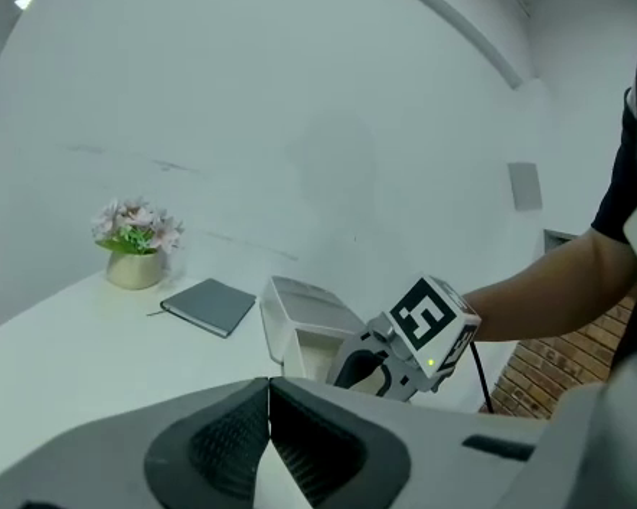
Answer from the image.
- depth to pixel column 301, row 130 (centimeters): 58.8
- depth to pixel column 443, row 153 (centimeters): 76.8
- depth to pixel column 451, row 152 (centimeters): 78.3
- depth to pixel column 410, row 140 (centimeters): 71.1
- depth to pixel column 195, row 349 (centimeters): 28.8
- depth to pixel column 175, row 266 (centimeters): 53.3
